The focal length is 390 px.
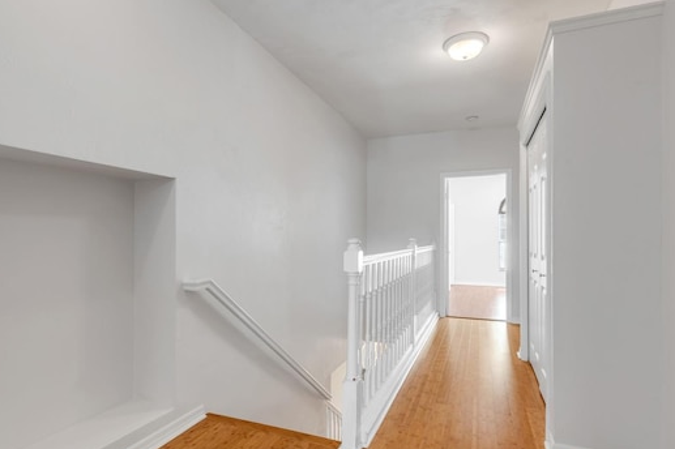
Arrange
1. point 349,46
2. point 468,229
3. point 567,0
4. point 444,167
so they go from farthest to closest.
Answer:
point 468,229
point 444,167
point 349,46
point 567,0

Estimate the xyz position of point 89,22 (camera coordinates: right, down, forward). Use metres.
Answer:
(-1.15, -0.93, 1.81)

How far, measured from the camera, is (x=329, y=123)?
4.67 metres

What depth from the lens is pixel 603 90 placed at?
1.96 m

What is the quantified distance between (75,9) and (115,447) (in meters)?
2.05

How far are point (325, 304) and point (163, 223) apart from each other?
244 centimetres

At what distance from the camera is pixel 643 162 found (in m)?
1.89

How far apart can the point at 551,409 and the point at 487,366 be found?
5.02 ft

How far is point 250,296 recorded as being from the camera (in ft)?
9.67

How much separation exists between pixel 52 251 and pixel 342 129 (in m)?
3.80

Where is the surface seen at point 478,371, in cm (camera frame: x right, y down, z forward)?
(123, 129, 339)

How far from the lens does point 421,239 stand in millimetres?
5813

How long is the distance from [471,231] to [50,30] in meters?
9.80

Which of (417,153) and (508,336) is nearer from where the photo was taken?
(508,336)

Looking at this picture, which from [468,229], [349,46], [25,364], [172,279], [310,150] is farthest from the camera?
[468,229]

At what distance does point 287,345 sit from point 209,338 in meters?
1.12

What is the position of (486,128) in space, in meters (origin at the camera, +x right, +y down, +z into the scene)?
(2.08, -1.33, 5.58)

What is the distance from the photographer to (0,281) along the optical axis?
1.67 m

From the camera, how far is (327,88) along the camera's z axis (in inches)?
163

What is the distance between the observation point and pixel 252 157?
9.95 feet

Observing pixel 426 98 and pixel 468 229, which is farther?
pixel 468 229

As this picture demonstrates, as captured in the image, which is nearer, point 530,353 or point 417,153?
point 530,353

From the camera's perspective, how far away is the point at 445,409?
262 cm
